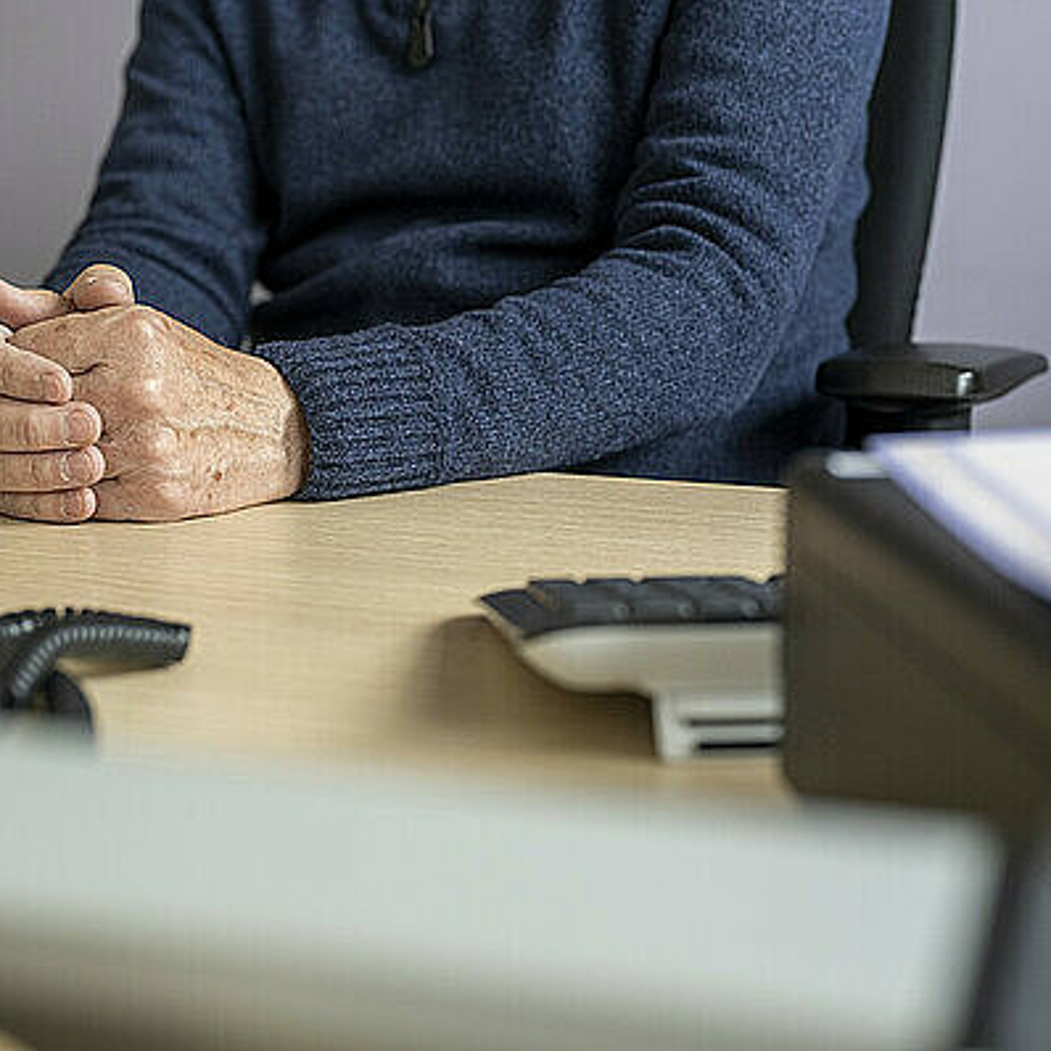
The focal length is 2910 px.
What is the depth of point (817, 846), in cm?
81.1
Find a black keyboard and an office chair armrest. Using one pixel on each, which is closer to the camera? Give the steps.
Black keyboard: at (637, 603), depth ≈ 118.8 cm
Office chair armrest: at (922, 384), depth ≈ 189.9 cm
Compare the depths: 118.8 < 189.9
Closer to the camera: black keyboard
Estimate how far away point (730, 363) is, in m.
1.815
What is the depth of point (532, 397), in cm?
169.5
